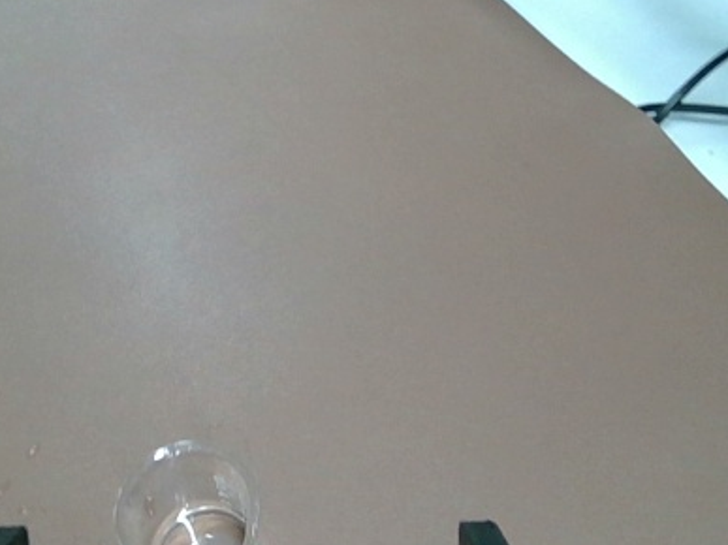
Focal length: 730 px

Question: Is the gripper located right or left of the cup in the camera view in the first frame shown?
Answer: Right.

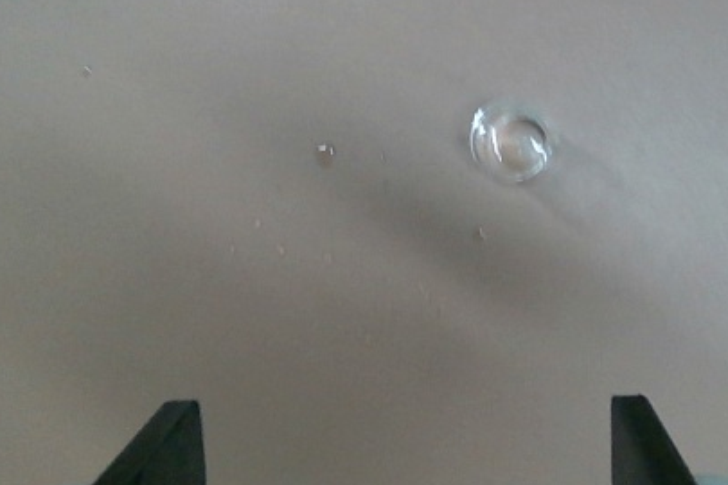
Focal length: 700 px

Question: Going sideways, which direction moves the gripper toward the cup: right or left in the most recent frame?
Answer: Right.

